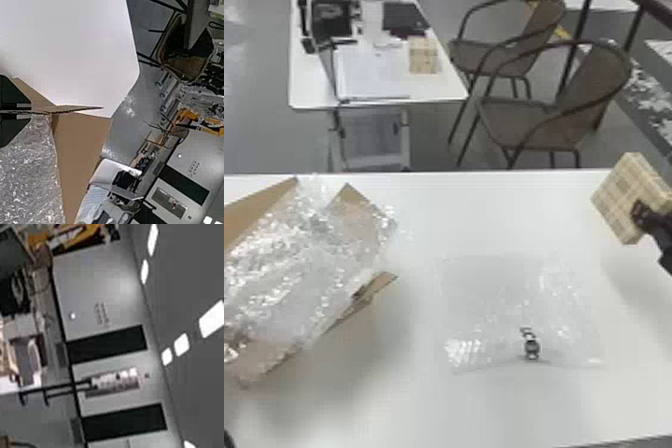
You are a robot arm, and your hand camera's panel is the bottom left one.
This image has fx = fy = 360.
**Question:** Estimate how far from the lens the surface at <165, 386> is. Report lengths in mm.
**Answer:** Depth: 9692 millimeters.

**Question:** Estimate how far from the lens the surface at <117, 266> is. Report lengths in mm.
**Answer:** Depth: 9534 millimeters.

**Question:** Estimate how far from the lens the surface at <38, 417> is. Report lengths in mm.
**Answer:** Depth: 5131 millimeters.

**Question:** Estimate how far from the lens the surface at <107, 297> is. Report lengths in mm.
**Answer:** Depth: 9551 millimeters.

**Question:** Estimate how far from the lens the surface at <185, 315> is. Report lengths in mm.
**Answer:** Depth: 6809 millimeters.

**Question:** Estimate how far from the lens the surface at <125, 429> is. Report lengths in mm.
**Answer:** Depth: 9616 millimeters.

